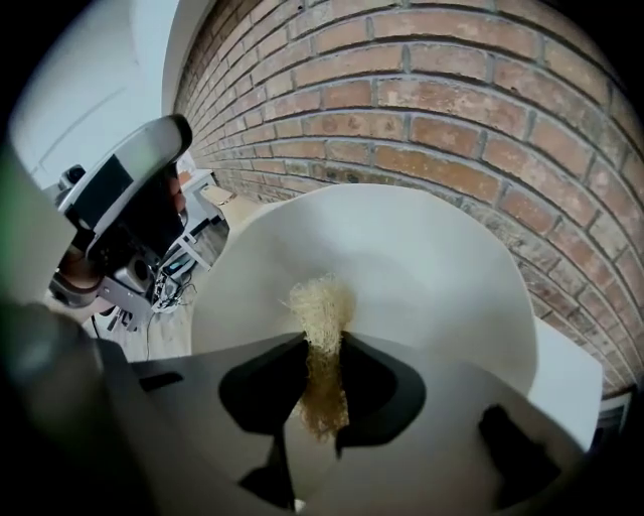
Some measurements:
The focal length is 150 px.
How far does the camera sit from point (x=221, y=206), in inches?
about 7.7 in
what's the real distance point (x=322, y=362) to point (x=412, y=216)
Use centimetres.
about 19.6 cm
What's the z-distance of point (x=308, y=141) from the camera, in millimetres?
about 339 mm
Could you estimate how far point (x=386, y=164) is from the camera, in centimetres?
about 26.4 cm
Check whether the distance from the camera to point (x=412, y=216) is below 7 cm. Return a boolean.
false
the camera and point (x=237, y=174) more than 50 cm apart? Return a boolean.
true
